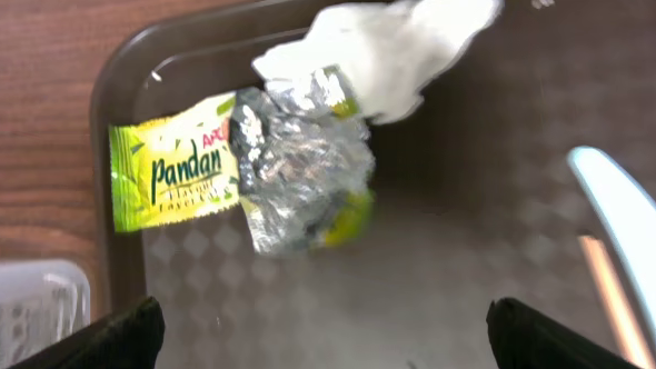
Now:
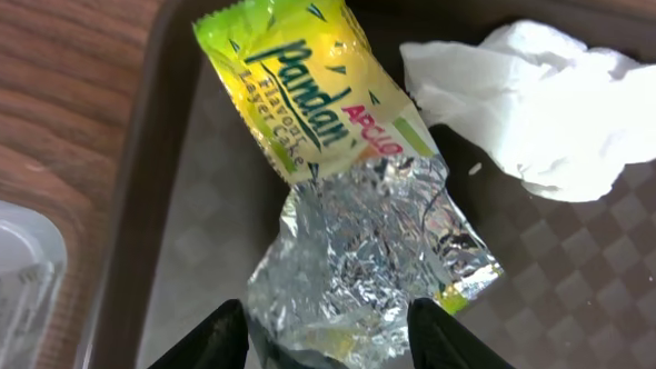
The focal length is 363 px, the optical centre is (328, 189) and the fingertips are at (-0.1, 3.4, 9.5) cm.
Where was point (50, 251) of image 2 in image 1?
[73, 279]
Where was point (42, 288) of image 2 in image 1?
[74, 302]
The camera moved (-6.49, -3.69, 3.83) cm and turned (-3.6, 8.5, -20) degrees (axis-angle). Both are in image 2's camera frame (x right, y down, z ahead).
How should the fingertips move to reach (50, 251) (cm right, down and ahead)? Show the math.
In image 1: (73, 279)
Lens distortion: small
With the camera's turn undone = (73, 279) rotated by (3.6, -8.5, 20) degrees = (-29, 152)
Parallax in y = 152 − 251 = -99 px
Pixels from centre = 152 − 189 = -37 px
Depth = (focal length × move down − pixels from centre × move ahead) / parallax = (363 × (-3.69) − (-37) × 3.83) / (-99) = (-1339.47 − (-141.71)) / (-99) = -1197.76 / (-99) = 12.1 cm
Right of the camera = (x − centre x) × depth / focal length = (50 − 328) × 12.1 / 363 = -9.3 cm
Down from the camera = (y − centre y) × depth / focal length = (251 − 189) × 12.1 / 363 = 2.1 cm
From the fingertips = (right, down, depth) − fingertips = (-9.3, 2.1, 12.1) − (-0.1, 3.4, 9.5) = (-9.2, -1.3, 2.6) cm
Between the fingers? no
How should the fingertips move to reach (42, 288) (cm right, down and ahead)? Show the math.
In image 1: (74, 302)
Lens distortion: small
With the camera's turn undone = (74, 302) rotated by (3.6, -8.5, 20) degrees = (-36, 177)
Parallax in y = 177 − 288 = -111 px
Pixels from centre = 177 − 189 = -12 px
Depth = (focal length × move down − pixels from centre × move ahead) / parallax = (363 × (-3.69) − (-12) × 3.83) / (-111) = (-1339.47 − (-45.96)) / (-111) = -1293.51 / (-111) = 11.7 cm
Right of the camera ≈ -9.4 cm
Down from the camera ≈ 3.2 cm
From the fingertips = (right, down, depth) − fingertips = (-9.4, 3.2, 11.7) − (-0.1, 3.4, 9.5) = (-9.3, -0.2, 2.2) cm
Between the fingers? no
